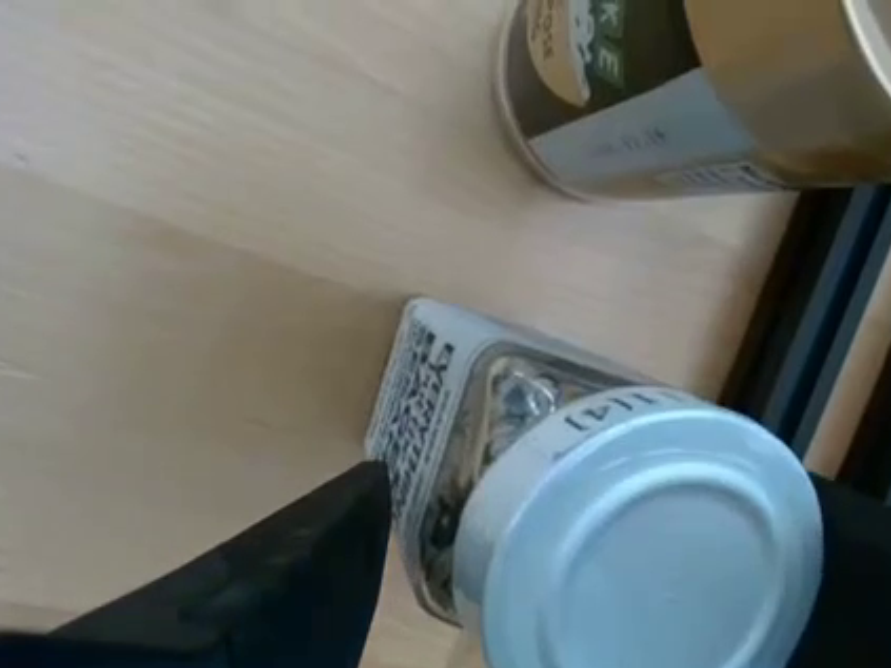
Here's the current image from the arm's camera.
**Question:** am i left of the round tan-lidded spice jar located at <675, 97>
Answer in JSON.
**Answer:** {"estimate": true}

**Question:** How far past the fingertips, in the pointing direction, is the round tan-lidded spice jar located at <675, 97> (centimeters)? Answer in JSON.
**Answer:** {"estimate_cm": 1.4}

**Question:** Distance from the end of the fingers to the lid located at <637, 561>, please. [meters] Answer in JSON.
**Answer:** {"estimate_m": 0.028}

